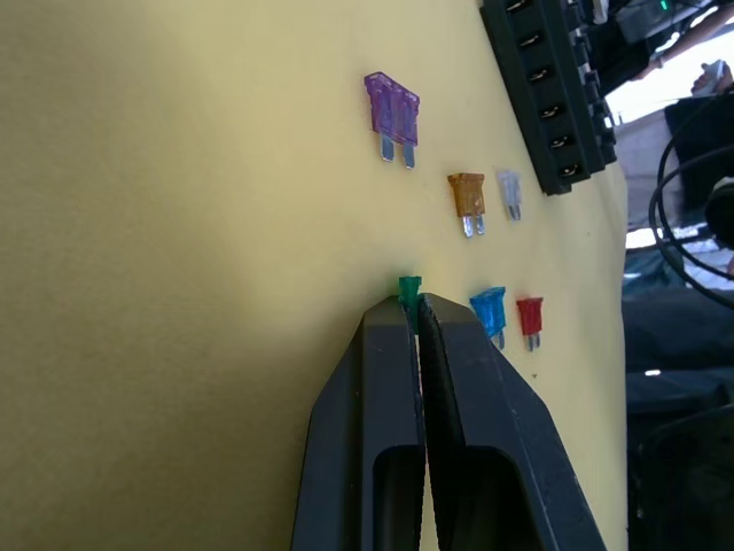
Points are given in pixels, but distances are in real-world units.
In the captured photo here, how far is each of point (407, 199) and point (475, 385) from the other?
0.219ft

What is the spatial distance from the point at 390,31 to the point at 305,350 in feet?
0.327

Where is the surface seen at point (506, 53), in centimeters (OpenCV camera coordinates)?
(6.6, -10.5, 21.7)

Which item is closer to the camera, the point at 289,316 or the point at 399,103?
the point at 289,316

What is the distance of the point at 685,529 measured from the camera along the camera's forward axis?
11.29 inches

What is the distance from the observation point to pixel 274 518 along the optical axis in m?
0.070

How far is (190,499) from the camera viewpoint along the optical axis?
62 millimetres

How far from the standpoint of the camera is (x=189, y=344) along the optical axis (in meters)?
0.066

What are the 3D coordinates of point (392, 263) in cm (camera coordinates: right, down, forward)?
(0.6, -0.3, 10.9)

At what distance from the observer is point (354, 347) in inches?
3.12

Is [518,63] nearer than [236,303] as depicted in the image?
No

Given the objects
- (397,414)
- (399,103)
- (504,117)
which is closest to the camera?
(397,414)

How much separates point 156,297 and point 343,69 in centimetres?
7.4

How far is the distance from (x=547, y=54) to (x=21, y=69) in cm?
21.7

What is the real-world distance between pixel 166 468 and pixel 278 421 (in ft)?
0.059

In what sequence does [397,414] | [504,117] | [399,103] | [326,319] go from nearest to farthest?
[397,414]
[326,319]
[399,103]
[504,117]

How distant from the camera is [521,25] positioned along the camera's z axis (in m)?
0.210

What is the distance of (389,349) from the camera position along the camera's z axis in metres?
0.072

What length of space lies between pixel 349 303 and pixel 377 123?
46mm

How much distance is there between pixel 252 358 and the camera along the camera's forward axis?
0.073 meters

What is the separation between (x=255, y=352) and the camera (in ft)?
0.240

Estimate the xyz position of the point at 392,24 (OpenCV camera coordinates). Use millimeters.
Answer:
(7, -73, 134)
